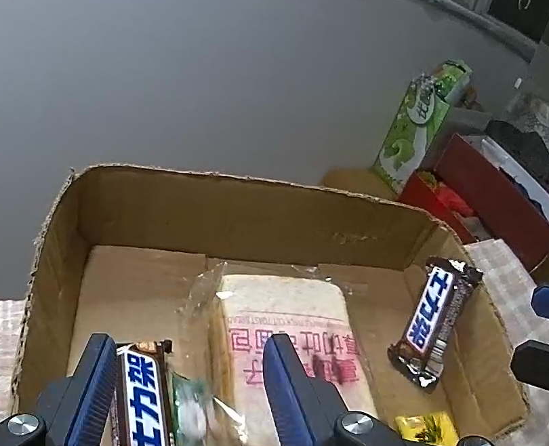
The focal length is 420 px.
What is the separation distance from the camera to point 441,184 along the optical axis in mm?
856

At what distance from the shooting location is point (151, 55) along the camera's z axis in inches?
21.45

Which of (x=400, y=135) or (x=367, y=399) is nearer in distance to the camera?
(x=367, y=399)

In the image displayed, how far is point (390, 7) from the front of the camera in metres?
0.676

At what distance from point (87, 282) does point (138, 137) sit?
44.6 centimetres

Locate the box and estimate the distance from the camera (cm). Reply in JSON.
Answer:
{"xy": [238, 192], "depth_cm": 25.5}

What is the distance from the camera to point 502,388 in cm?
21.1

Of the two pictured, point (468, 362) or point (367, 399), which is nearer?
point (367, 399)

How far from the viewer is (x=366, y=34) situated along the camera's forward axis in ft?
2.290

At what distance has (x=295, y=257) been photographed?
29.5cm

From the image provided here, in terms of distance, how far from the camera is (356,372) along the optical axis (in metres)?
0.210

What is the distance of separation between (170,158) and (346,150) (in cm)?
39.1

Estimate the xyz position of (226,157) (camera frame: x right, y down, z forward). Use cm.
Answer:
(-8.5, -11.8, 74.6)

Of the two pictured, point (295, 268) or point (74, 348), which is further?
point (295, 268)

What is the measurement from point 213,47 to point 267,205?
0.414m

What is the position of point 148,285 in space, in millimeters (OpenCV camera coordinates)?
(-77, 38, 244)

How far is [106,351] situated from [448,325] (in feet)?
0.706

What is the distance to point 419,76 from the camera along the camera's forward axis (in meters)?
0.830
